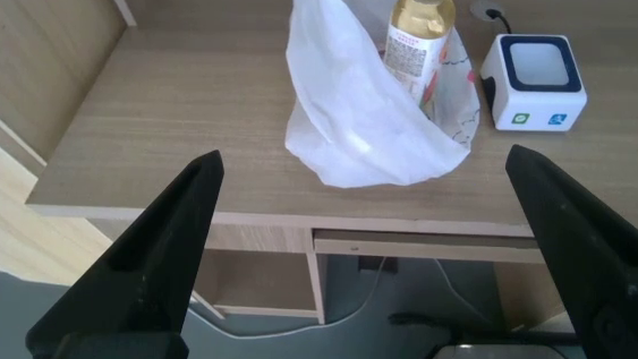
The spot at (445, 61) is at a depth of 49 cm.
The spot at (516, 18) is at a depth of 60 cm.
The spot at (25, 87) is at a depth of 46 cm.
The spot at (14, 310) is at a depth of 113 cm.
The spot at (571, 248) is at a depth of 9 cm.
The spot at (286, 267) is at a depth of 99 cm.
